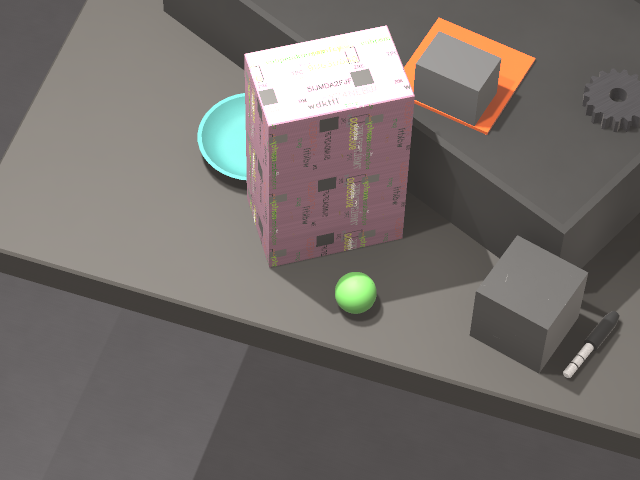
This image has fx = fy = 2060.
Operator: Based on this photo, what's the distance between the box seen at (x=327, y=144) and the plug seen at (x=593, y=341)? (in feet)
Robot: 0.8 ft
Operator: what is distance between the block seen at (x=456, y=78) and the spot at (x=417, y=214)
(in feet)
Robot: 0.3 ft
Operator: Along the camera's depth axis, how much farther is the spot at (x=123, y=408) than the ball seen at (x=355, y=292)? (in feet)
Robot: 3.4 ft
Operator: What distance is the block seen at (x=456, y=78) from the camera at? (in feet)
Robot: 4.8 ft
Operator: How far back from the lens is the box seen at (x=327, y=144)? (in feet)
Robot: 4.4 ft
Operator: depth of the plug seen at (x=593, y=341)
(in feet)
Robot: 4.6 ft
